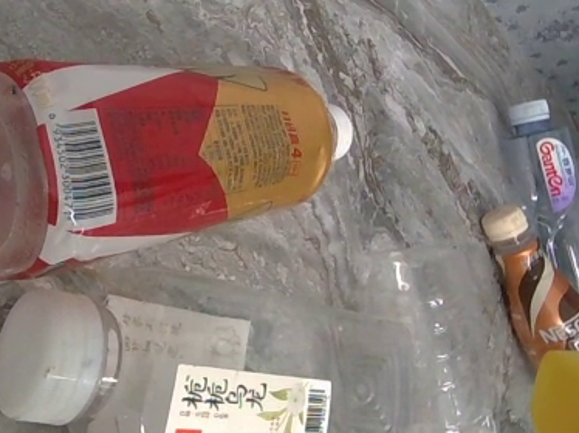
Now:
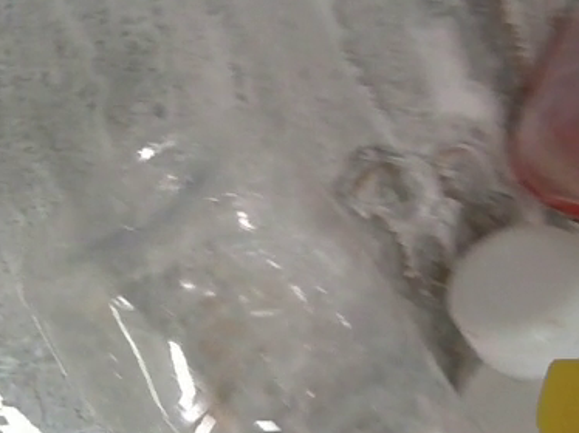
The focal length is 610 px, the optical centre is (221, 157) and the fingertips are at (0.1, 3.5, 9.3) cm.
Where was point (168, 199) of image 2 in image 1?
out of view
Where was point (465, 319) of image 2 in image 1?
[2, 404]
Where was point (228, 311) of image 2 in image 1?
out of view
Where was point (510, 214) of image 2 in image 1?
[12, 294]
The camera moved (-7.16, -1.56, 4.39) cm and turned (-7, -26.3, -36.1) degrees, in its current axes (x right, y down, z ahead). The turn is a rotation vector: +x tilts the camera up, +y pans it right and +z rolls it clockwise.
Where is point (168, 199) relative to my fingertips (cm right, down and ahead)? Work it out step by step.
Match in image 1: out of view, so can't triangulate
Depth by eye ~ 15.5 cm
Right of the camera = (x - centre x) * depth / focal length = (168 - 221) * 15.5 / 610 = -1.3 cm
Down from the camera = (y - centre y) * depth / focal length = (199 - 157) * 15.5 / 610 = 1.1 cm
From the fingertips = (right, down, depth) - fingertips = (-1.3, 1.1, 15.5) - (0.1, 3.5, 9.3) = (-1.4, -2.4, 6.2) cm
Is that point where the fingertips would close? no
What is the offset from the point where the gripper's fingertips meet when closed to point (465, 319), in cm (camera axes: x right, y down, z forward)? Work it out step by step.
Match in image 1: (2, 404)
Lens distortion: small
Without the rotation = (2, 404) rotated by (7, 26.3, 36.1) degrees = (208, 233)
Parallax in x = 208 - 465 = -257 px
Pixels from centre = 208 - 221 = -13 px
Depth = (focal length * move right - pixels from centre * move ahead) / parallax = (610 * (-7.16) - (-13) * 4.39) / (-257) = (-4367.6 - (-57.07)) / (-257) = -4310.53 / (-257) = 16.8 cm
Right of the camera = (x - centre x) * depth / focal length = (465 - 221) * 16.8 / 610 = 6.7 cm
Down from the camera = (y - centre y) * depth / focal length = (319 - 157) * 16.8 / 610 = 4.5 cm
From the fingertips = (right, down, depth) - fingertips = (6.7, 4.5, 16.8) - (0.1, 3.5, 9.3) = (6.6, 1.0, 7.5) cm
Is that point where the fingertips would close? no
